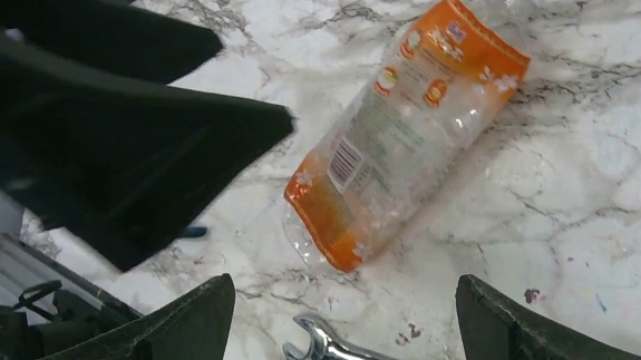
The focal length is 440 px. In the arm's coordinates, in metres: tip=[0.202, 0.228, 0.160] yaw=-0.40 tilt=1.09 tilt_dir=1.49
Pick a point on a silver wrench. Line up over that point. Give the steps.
Silver wrench: at (330, 353)
Where the gripper would land: (473, 284)
Error right in the picture ~ -0.104 m
Error up in the picture ~ -0.048 m
Picture right, in the arm's axes = (cos(yaw), sin(yaw)) = (cos(-0.40), sin(-0.40)) = (0.921, -0.389)
Picture up, in the arm's axes = (-sin(yaw), cos(yaw)) = (0.389, 0.921)
Move = error right * picture right + error up * picture up = -0.104 * (0.921, -0.389) + (-0.048) * (0.389, 0.921) = (-0.114, -0.004) m
Goal = tip + move = (0.202, 0.228) + (-0.114, -0.004) = (0.088, 0.224) m
Distance to move = sqrt((-0.114)**2 + (-0.004)**2) = 0.114 m
Already lined up (within 0.02 m)? 0.114 >= 0.02, so no
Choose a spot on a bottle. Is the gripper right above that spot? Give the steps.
Bottle: at (457, 65)
Where the gripper would land: (473, 284)
Error right in the picture ~ 0.016 m (measured in the arm's xy plane; from this camera angle, the point appears left of the landing spot)
Error up in the picture ~ 0.114 m
Picture right, in the arm's axes = (cos(yaw), sin(yaw)) = (cos(-0.40), sin(-0.40)) = (0.921, -0.389)
Picture up, in the arm's axes = (-sin(yaw), cos(yaw)) = (0.389, 0.921)
Move = error right * picture right + error up * picture up = 0.016 * (0.921, -0.389) + 0.114 * (0.389, 0.921) = (0.059, 0.099) m
Goal = tip + move = (0.202, 0.228) + (0.059, 0.099) = (0.261, 0.327) m
Distance to move = sqrt(0.059**2 + 0.099**2) = 0.115 m
Lined up (within 0.02 m)? 0.115 >= 0.02, so no
